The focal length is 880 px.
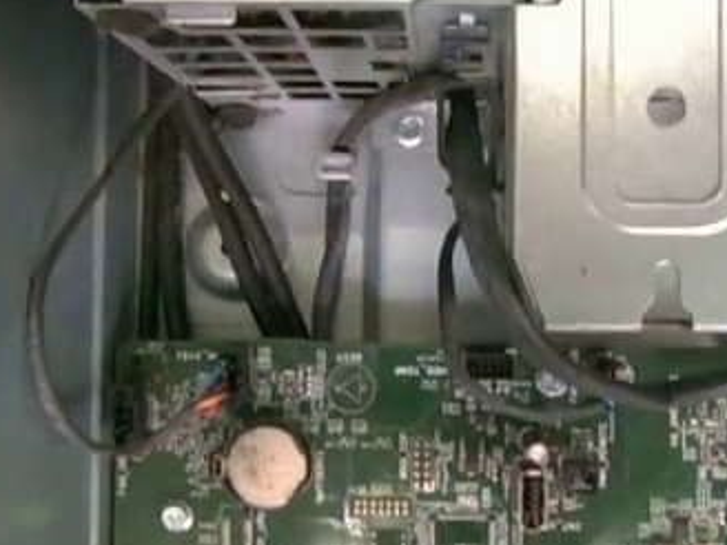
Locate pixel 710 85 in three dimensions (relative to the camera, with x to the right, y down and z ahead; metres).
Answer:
(0.055, -0.030, 0.136)

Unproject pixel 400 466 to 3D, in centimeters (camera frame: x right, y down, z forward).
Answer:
(1.0, 4.9, 22.2)

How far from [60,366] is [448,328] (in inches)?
3.67

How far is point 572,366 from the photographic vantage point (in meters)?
0.170

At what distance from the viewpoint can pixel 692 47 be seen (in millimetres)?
136

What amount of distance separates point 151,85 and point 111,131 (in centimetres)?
1.5

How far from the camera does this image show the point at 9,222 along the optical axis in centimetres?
17.8

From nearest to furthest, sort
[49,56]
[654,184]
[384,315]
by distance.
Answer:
[654,184] < [49,56] < [384,315]

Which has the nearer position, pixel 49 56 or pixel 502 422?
pixel 49 56

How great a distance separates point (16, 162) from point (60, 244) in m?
0.021

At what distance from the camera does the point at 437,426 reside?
22.2 centimetres

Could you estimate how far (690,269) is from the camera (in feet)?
0.447

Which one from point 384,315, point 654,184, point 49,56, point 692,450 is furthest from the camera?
point 384,315

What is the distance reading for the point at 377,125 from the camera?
233 millimetres

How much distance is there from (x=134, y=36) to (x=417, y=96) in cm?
6.4

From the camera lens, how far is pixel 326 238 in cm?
23.7

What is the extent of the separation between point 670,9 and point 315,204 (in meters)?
0.124

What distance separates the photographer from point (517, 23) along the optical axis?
13.9 centimetres

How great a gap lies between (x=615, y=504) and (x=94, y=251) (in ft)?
0.470

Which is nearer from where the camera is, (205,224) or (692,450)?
(692,450)

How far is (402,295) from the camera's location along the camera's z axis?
9.29 inches

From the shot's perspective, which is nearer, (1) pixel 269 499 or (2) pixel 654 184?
(2) pixel 654 184

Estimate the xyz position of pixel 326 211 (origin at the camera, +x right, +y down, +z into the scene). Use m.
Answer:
(-0.009, -0.017, 0.239)
